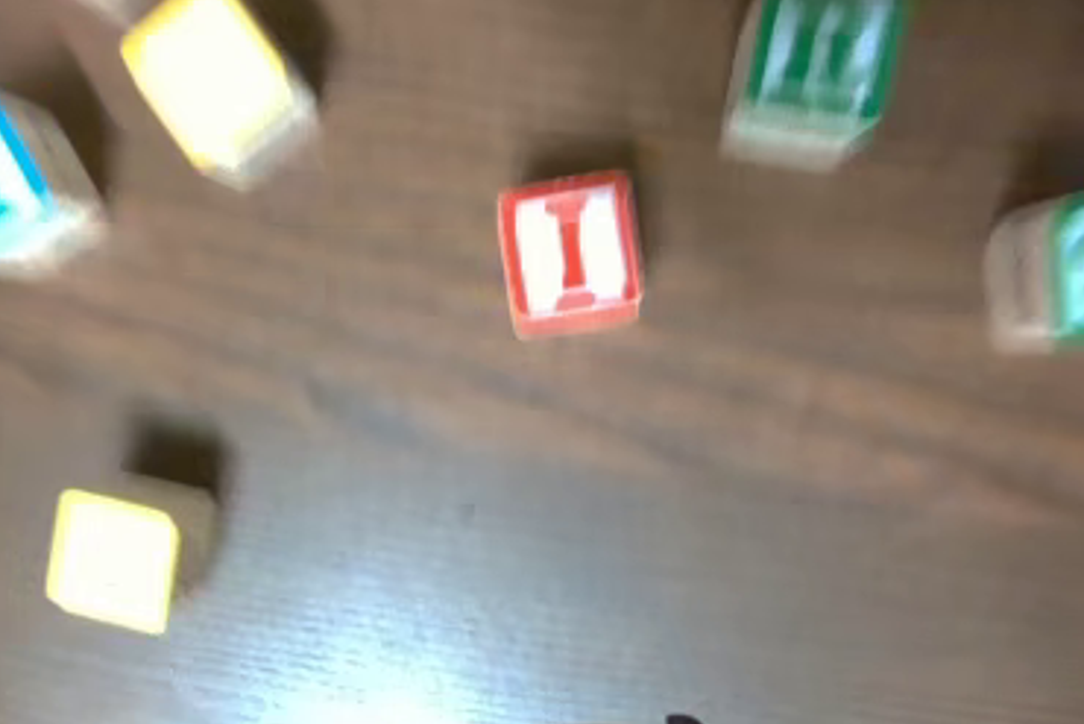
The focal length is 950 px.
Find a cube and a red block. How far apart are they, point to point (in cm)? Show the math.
Cube: at (224, 89), depth ≈ 21.9 cm
Red block: at (569, 218), depth ≈ 21.5 cm
Gap across the image ≈ 8.5 cm
Depth gap = 21.9 - 21.5 = 0.4 cm
Total distance = √(gap across the image² + depth gap²) = √(8.5² + 0.4²) = 8.5 cm
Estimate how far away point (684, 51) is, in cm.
23.6
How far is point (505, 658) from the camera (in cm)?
26.2
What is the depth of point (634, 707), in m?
0.260
